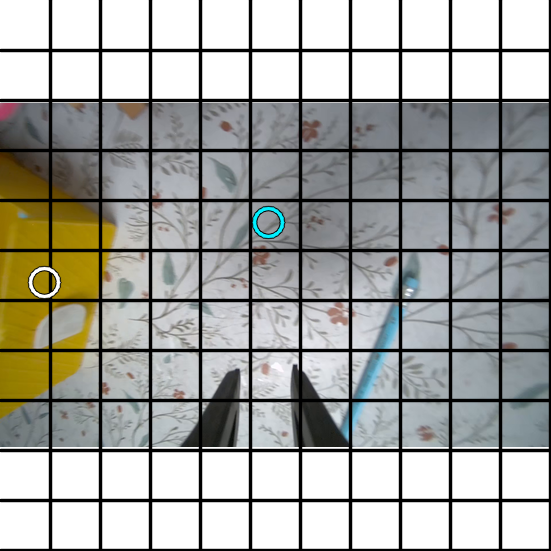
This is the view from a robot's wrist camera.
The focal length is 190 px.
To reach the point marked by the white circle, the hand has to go left.
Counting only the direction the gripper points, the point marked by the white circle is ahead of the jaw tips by 70 millimeters.
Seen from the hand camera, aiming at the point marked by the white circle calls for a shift up.
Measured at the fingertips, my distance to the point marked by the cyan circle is 104 millimeters.
